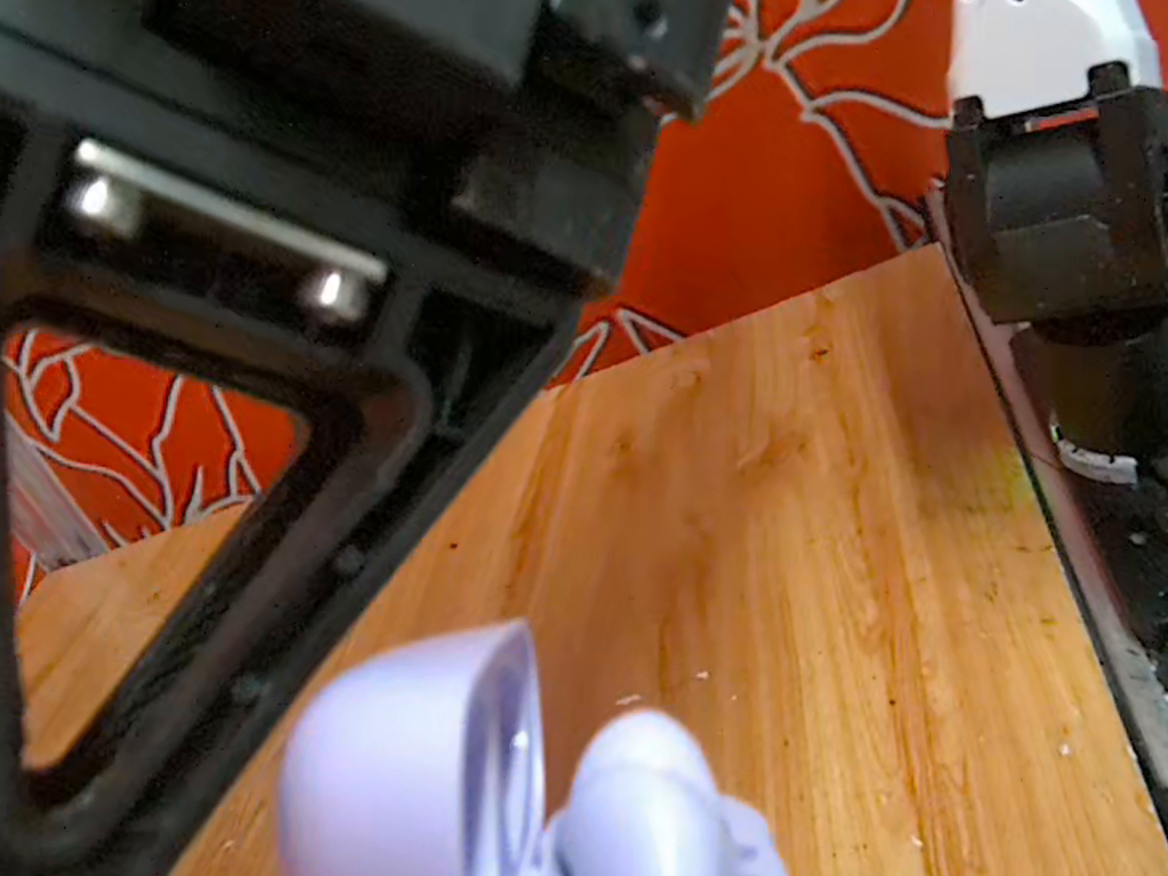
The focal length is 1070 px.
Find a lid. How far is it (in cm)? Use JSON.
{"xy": [408, 795], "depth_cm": 7.0}
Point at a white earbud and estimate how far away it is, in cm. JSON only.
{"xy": [643, 841], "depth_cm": 7.2}
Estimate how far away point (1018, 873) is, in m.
0.31
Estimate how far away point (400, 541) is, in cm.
11.2
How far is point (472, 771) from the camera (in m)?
0.07
